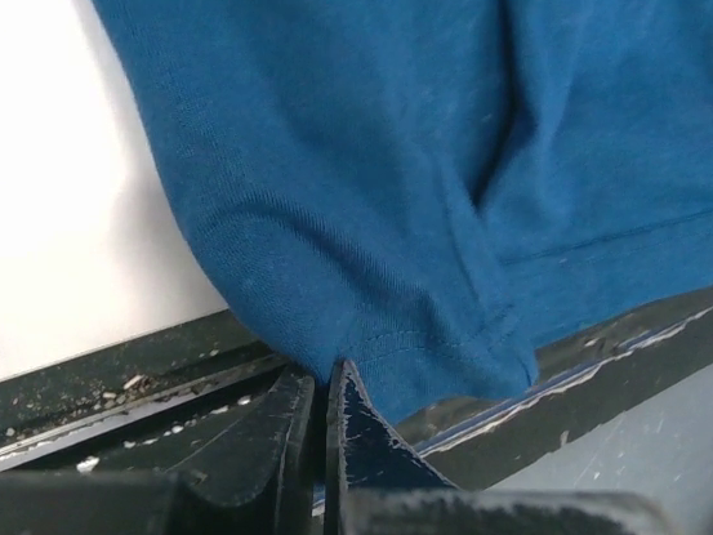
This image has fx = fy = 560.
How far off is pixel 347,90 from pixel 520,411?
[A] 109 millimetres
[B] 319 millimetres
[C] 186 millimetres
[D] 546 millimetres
[C] 186 millimetres
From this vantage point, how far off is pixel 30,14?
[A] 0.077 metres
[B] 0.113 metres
[B] 0.113 metres
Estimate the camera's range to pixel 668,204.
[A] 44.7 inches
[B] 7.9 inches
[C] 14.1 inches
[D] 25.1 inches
[B] 7.9 inches
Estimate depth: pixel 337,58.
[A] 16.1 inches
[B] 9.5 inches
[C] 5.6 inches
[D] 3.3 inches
[C] 5.6 inches
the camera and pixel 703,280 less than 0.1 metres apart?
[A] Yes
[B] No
[B] No
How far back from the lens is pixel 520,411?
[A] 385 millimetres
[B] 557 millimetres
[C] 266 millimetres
[C] 266 millimetres
